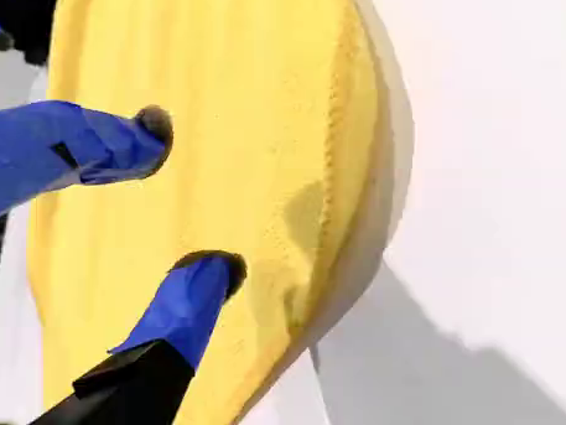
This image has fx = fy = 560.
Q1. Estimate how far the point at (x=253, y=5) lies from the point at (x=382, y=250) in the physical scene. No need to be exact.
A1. 4 inches

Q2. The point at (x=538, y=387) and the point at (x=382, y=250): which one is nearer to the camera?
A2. the point at (x=538, y=387)

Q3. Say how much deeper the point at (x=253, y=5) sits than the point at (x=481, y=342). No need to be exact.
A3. 3 inches

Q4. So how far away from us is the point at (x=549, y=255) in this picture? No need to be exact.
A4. 4 inches

